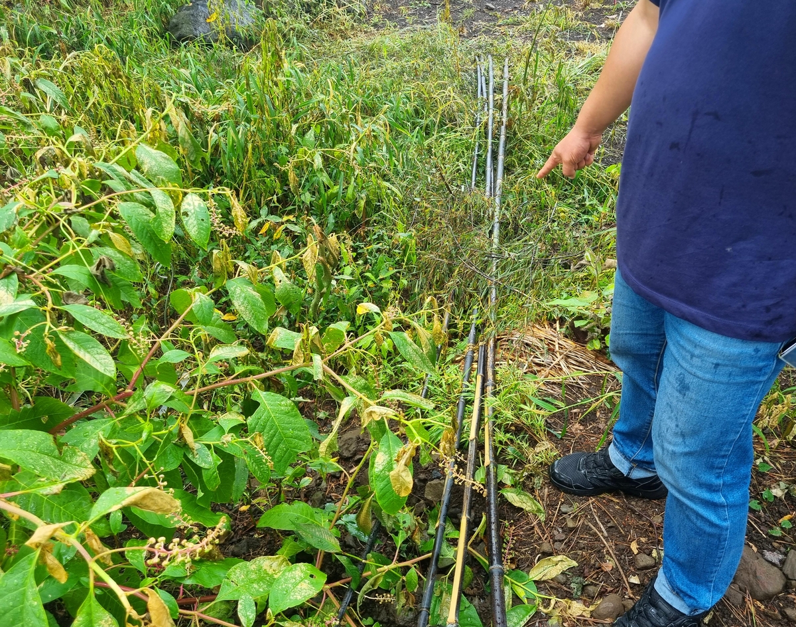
<question>Give the 3D distance separating the black sneaker at (600, 477) and the bamboo stalk at (378, 524).
[A] 0.60m
[B] 0.37m
[C] 0.15m
[D] 0.23m</question>
<answer>A</answer>
<question>depth of the small rock at (759, 576)
[A] 3.16m
[B] 1.54m
[C] 2.21m
[D] 4.53m</question>
<answer>B</answer>
<question>Find the distance between the green leaf at (383, 474) and the camera.
[A] 1.08m
[B] 2.18m</question>
<answer>A</answer>
<question>How far does the black sneaker at (600, 477) lie from the point of view of this shot?
[A] 0.81m
[B] 1.72m</question>
<answer>B</answer>
<question>I need to know if the blue jeans is closer than 0.7m to the camera.
[A] No
[B] Yes</question>
<answer>A</answer>
<question>Depth of the bamboo stalk at (378, 524) from the viewer?
[A] 1.48m
[B] 2.74m
[C] 0.80m</question>
<answer>A</answer>
<question>As seen in the photo, which lies farther from the camera: the spot at pixel (624, 51) or the spot at pixel (42, 349)?
[A] the spot at pixel (42, 349)
[B] the spot at pixel (624, 51)</question>
<answer>B</answer>
<question>Is the spot at pixel (448, 234) nearer the camera than the spot at pixel (121, 497), or is it the reverse?
[A] the spot at pixel (121, 497)
[B] the spot at pixel (448, 234)</question>
<answer>A</answer>
